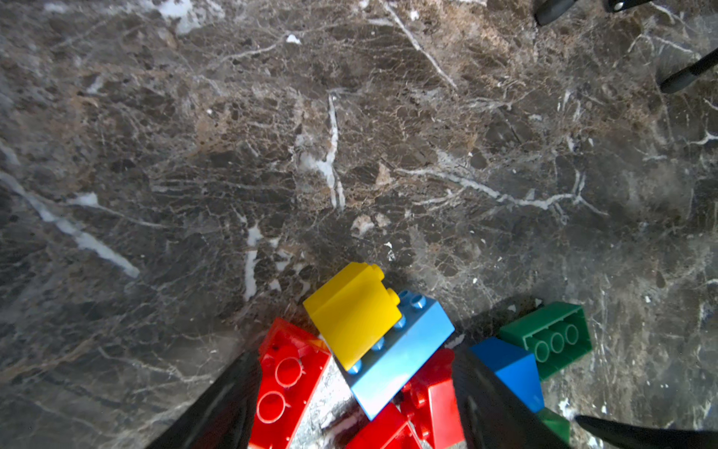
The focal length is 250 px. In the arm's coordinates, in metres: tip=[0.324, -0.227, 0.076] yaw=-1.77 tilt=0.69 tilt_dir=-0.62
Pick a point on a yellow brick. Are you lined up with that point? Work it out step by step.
Yellow brick: at (352, 309)
Spot straight below the gripper: (334, 337)
Gap right in the picture ≈ 0.010 m
Gap up in the picture ≈ 0.011 m
Picture right, in the arm's axes = (cos(yaw), sin(yaw)) = (cos(-1.77), sin(-1.77)) = (-0.198, -0.980)
Picture up, in the arm's axes = (-sin(yaw), cos(yaw)) = (0.980, -0.198)
Move = gap right × picture right + gap up × picture up = 0.010 × (-0.198, -0.980) + 0.011 × (0.980, -0.198) = (0.009, -0.012) m
Target = tip + move = (0.324, -0.227) + (0.009, -0.012) = (0.333, -0.239) m
Distance to move = √(0.009² + (-0.012)²) = 0.015 m
Lined up (within 0.02 m)? 0.015 < 0.02, so yes
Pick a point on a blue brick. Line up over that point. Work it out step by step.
Blue brick: at (392, 362)
Spot straight below the gripper: (334, 337)
Gap right in the picture ≈ 0.033 m
Gap up in the picture ≈ -0.015 m
Picture right, in the arm's axes = (cos(yaw), sin(yaw)) = (cos(-1.77), sin(-1.77)) = (-0.198, -0.980)
Picture up, in the arm's axes = (-sin(yaw), cos(yaw)) = (0.980, -0.198)
Move = gap right × picture right + gap up × picture up = 0.033 × (-0.198, -0.980) + (-0.015) × (0.980, -0.198) = (-0.021, -0.029) m
Target = tip + move = (0.324, -0.227) + (-0.021, -0.029) = (0.303, -0.256) m
Distance to move = √((-0.021)² + (-0.029)²) = 0.036 m
Lined up before the move (within 0.02 m)? 0.036 ≥ 0.02, so no
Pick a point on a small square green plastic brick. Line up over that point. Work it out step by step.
Small square green plastic brick: at (549, 332)
Spot straight below the gripper: (334, 337)
Gap right in the picture ≈ 0.164 m
Gap up in the picture ≈ -0.015 m
Picture right, in the arm's axes = (cos(yaw), sin(yaw)) = (cos(-1.77), sin(-1.77)) = (-0.198, -0.980)
Picture up, in the arm's axes = (-sin(yaw), cos(yaw)) = (0.980, -0.198)
Move = gap right × picture right + gap up × picture up = 0.164 × (-0.198, -0.980) + (-0.015) × (0.980, -0.198) = (-0.047, -0.158) m
Target = tip + move = (0.324, -0.227) + (-0.047, -0.158) = (0.277, -0.385) m
Distance to move = √((-0.047)² + (-0.158)²) = 0.165 m
Lined up before the move (within 0.02 m)? 0.165 ≥ 0.02, so no
